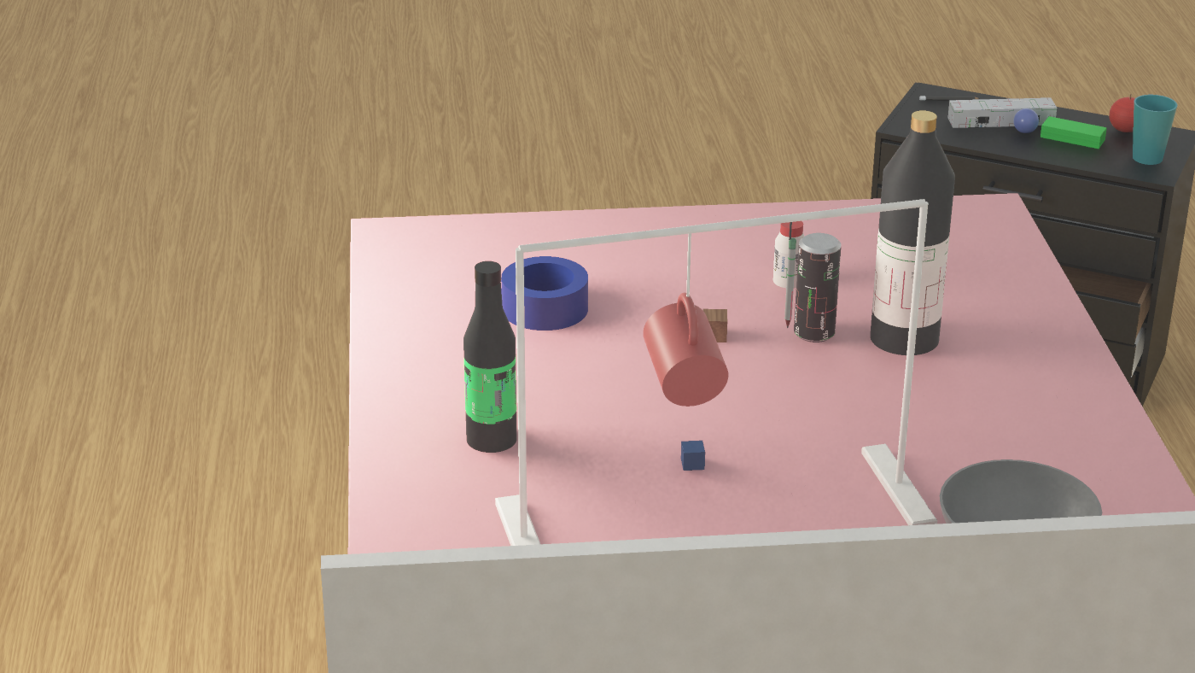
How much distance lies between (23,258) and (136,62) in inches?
41.79

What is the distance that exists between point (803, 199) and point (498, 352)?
2.53 m

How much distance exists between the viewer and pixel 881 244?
2689 mm

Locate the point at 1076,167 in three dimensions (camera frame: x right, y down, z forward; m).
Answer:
(0.875, -0.308, 3.952)

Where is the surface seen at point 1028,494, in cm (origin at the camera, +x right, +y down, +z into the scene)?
(48.1, 17.6, 241.8)

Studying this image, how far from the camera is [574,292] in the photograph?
277.4cm

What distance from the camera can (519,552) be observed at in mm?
1968

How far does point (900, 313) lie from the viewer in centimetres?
270.8

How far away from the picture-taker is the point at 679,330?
7.512 feet

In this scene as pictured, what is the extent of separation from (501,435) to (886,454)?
1.472ft

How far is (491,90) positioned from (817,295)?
2.81m

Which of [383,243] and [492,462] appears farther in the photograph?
[383,243]

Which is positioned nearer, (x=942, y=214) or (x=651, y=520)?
(x=651, y=520)

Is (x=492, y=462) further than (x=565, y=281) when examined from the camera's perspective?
No

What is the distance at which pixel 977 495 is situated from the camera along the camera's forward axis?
7.920 ft

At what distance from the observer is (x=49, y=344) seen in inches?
170.84

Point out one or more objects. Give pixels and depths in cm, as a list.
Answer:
- bottle (899, 237): 265.8 cm
- block (718, 323): 274.7 cm

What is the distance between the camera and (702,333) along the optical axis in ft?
7.51
